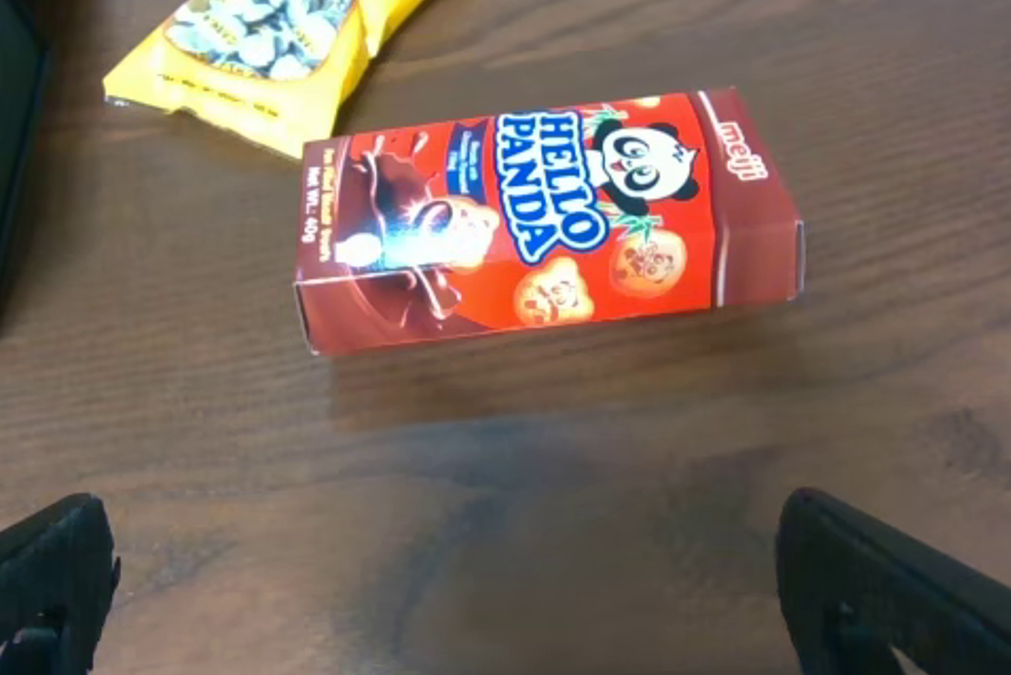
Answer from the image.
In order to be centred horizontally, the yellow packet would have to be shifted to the right.
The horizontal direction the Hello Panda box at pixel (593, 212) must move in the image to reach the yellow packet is left.
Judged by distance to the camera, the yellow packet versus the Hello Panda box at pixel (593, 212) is farther.
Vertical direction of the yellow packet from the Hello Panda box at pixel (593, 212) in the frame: up
